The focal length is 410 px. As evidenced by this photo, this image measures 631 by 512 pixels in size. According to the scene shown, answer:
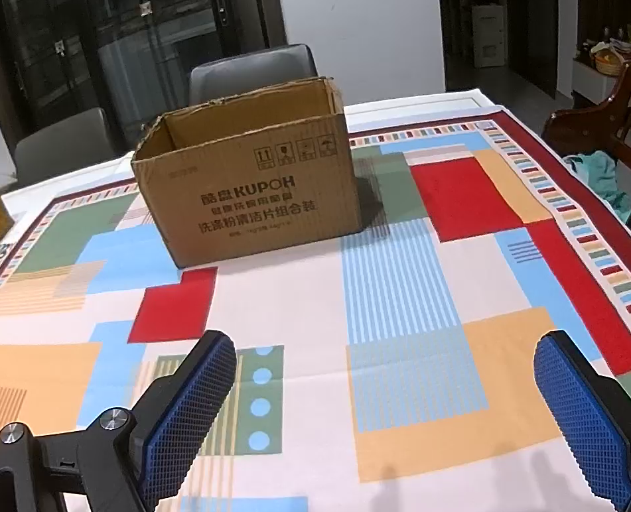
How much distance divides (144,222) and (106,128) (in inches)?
21.40

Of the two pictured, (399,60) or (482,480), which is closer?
(482,480)

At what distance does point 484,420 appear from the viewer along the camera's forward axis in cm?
26.2

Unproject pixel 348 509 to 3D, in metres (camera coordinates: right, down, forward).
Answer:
(0.015, 0.171, 0.237)

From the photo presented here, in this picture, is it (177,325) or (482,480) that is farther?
(177,325)

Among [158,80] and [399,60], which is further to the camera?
[158,80]

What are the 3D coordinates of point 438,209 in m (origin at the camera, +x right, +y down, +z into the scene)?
(0.145, -0.055, 0.469)

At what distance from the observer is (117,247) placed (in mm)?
558

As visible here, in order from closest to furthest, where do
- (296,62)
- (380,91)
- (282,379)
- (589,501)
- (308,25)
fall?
(589,501)
(282,379)
(296,62)
(308,25)
(380,91)

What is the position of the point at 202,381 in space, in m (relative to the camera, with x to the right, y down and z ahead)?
(-0.028, 0.031, 0.095)

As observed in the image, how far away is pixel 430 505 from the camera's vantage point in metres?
0.225

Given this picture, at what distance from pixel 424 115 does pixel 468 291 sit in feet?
1.497

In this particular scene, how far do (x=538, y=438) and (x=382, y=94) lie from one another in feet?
4.827

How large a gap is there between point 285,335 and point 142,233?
319 millimetres

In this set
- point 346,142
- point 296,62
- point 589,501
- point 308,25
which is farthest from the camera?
point 308,25

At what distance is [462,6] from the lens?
9.515ft

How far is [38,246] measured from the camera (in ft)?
2.061

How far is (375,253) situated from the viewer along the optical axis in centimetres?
43.1

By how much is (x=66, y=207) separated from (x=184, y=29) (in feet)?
3.545

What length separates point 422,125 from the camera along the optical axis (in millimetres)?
671

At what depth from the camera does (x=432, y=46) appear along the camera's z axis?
53.44 inches

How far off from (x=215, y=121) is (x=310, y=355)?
1.081 feet

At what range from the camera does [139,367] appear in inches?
14.66
